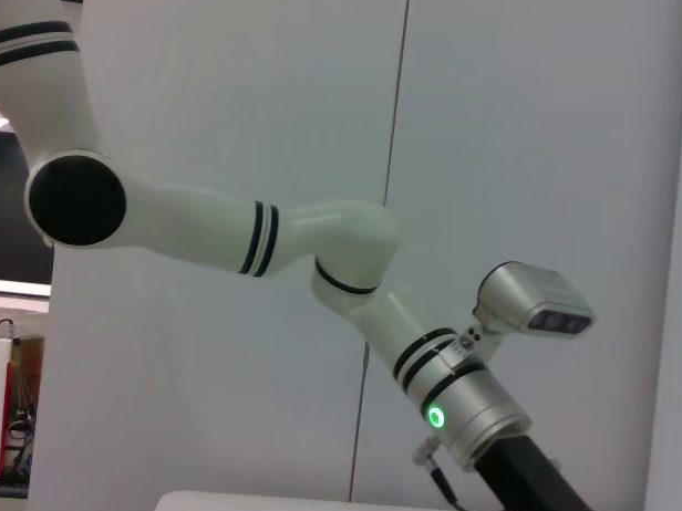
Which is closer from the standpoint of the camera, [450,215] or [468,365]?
[468,365]

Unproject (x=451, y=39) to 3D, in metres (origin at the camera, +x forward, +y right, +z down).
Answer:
(0.801, 0.131, -0.258)

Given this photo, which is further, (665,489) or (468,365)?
(665,489)

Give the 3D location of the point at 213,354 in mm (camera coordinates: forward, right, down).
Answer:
(803, -152, 118)

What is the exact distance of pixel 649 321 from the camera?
848 millimetres

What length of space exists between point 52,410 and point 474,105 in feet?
2.018

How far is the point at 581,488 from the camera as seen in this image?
0.844 meters

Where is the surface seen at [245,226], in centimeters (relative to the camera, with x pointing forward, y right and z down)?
(46.4, -6.6, -2.0)

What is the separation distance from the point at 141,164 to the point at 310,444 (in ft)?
1.274

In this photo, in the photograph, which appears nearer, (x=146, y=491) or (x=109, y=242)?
(x=109, y=242)

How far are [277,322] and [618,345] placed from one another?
16.85 inches

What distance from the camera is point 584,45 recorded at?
2.674 ft

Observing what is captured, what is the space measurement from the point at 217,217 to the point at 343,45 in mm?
414

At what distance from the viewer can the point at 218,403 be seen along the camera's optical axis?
0.805 metres

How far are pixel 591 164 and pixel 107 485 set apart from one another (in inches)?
27.44

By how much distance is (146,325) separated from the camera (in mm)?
796

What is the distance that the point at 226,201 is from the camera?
1.517 ft

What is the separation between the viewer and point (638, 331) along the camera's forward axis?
2.780 ft

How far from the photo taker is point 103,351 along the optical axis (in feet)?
2.603

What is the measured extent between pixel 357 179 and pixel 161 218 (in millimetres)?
401

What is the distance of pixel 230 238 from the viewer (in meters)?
0.460
